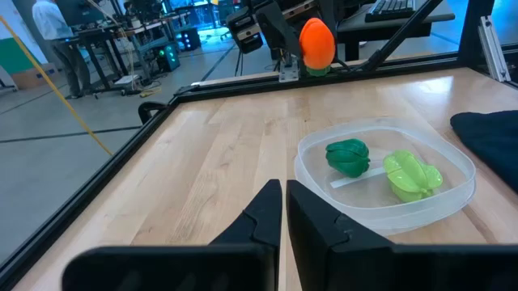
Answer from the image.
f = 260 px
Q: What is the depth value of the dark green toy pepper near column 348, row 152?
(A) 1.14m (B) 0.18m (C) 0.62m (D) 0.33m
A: (D) 0.33m
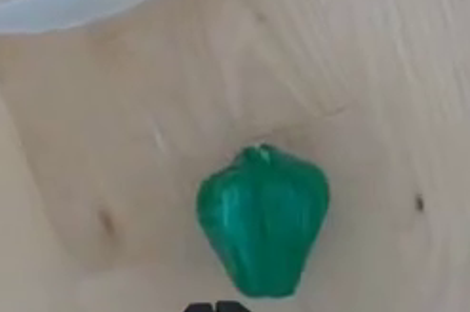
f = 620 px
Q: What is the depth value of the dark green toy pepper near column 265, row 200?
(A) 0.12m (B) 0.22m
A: (B) 0.22m
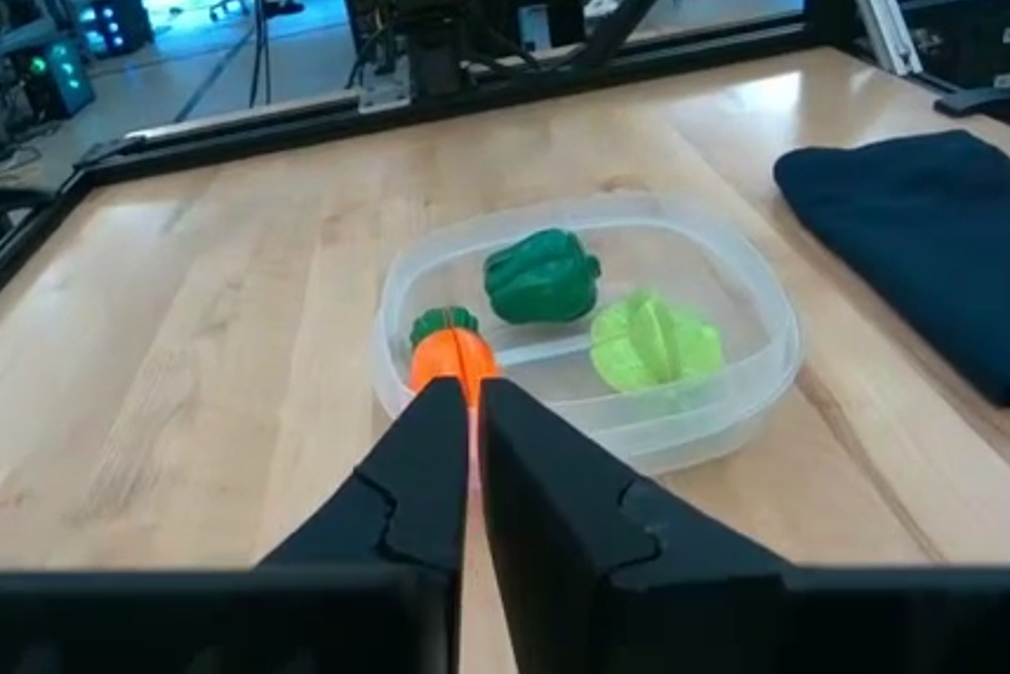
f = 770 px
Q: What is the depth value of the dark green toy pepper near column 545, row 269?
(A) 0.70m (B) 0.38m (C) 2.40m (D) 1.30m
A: (B) 0.38m
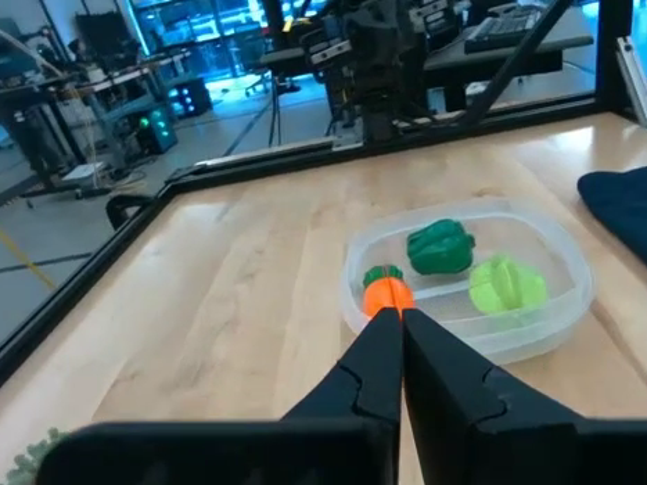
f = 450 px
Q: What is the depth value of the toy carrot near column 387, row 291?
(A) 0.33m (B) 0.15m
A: (A) 0.33m
